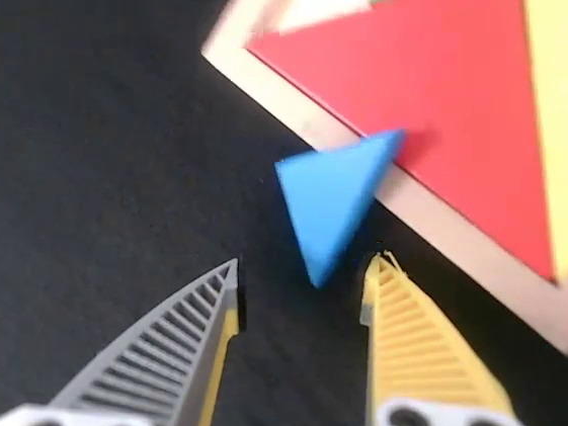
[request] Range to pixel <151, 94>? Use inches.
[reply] That's 6.4in.
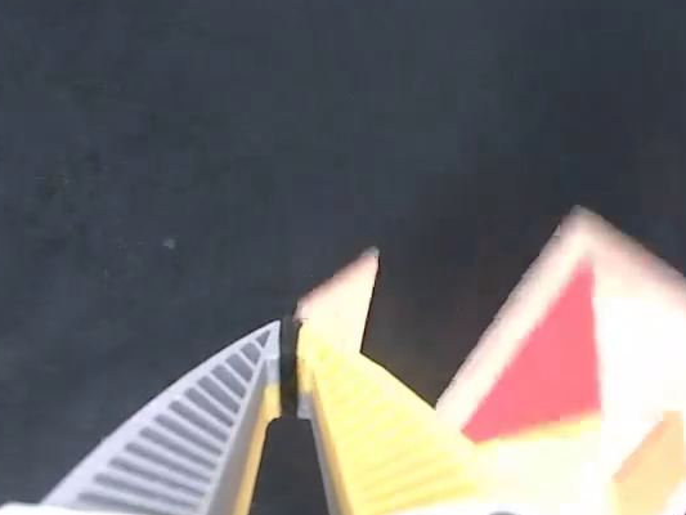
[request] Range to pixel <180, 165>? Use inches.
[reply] That's 7.4in.
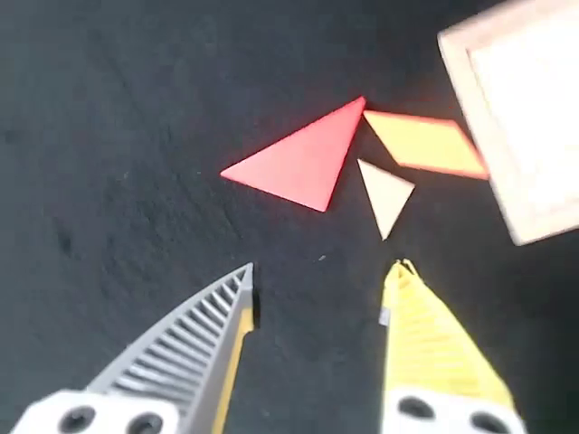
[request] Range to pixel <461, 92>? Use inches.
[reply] That's 8.6in.
